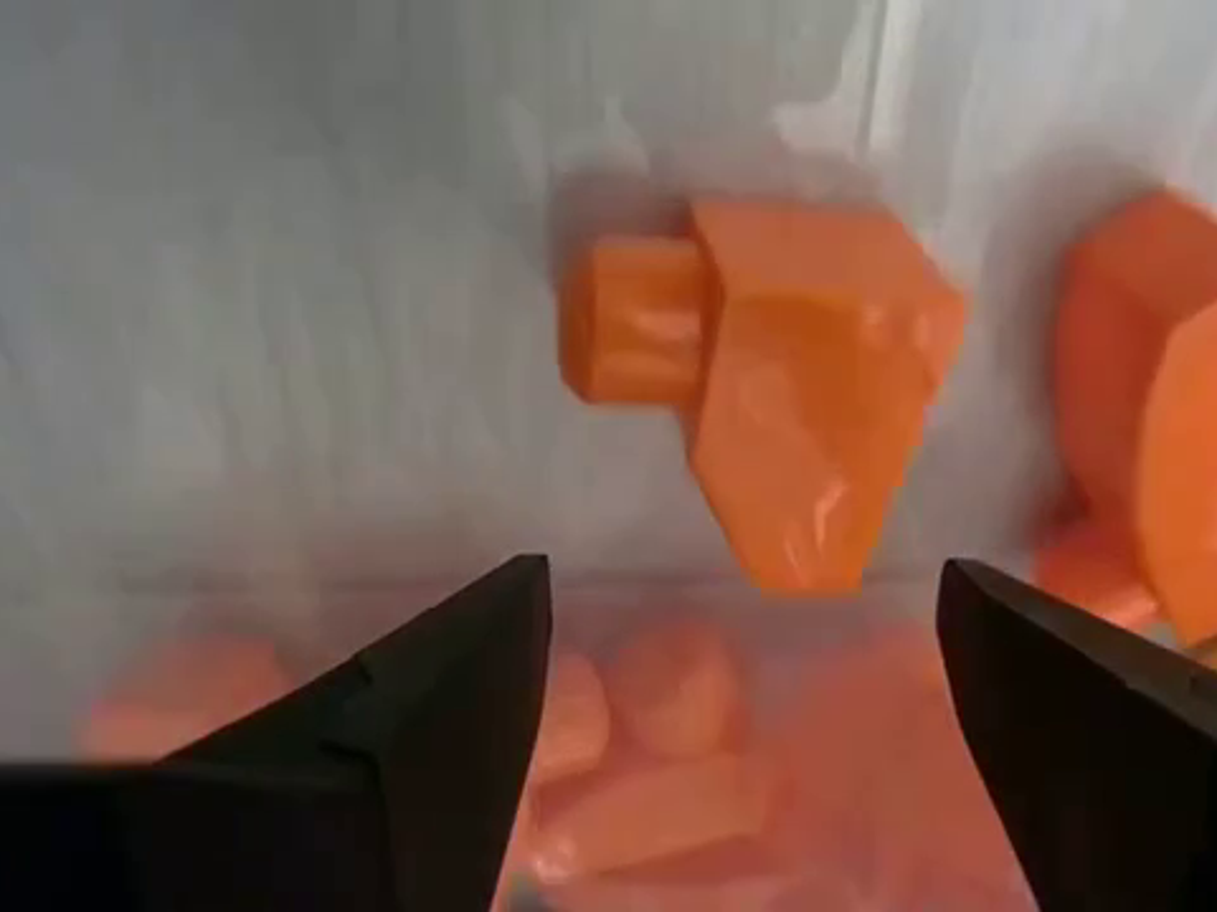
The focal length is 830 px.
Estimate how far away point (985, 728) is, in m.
0.099
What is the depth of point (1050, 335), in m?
0.166
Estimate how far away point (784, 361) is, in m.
0.125
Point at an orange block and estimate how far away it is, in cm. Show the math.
Position in the image: (794, 381)
Opposite edges: (688, 446), (912, 237)
Size in pixels = √((912 − 688)² + (446 − 237)²) = 306 px
Real size ≈ 5.1 cm
Depth = focal length × real size ÷ size in pixels = 830 × 5.1 ÷ 306 = 13.8 cm
